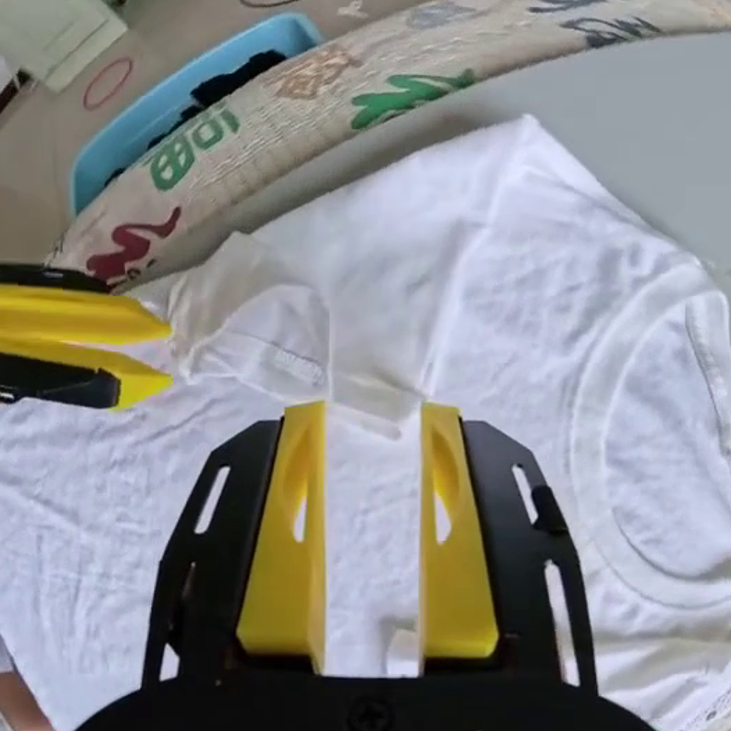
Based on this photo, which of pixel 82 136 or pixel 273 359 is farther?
pixel 82 136

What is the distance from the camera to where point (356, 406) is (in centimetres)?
22.7

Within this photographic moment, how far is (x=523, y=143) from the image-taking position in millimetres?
193

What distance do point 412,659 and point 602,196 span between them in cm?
31.7

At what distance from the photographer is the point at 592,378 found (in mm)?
202

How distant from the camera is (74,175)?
0.65m

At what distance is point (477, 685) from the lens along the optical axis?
0.138 ft

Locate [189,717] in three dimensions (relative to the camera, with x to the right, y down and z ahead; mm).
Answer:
(-26, 48, 37)

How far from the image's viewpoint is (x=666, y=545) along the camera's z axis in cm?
18.0

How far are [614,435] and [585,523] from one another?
5.4cm

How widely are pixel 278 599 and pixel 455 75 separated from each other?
349mm

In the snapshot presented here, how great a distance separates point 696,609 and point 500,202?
293 millimetres

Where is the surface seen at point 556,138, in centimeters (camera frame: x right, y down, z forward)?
(12.5, -15.6, 22.4)

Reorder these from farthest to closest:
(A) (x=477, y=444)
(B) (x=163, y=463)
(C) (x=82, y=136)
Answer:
(C) (x=82, y=136) → (B) (x=163, y=463) → (A) (x=477, y=444)

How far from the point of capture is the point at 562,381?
0.676 ft

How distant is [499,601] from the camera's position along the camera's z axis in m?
0.06

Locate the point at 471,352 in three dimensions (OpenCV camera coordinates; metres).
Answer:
(0.060, -0.008, 0.218)

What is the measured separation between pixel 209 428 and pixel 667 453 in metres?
0.29

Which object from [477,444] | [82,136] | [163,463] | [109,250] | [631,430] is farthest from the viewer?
[82,136]

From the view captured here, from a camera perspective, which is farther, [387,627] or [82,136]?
[82,136]

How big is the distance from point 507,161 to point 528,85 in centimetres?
10.3

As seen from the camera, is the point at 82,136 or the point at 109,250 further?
the point at 82,136

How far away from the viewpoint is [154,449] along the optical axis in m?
0.26
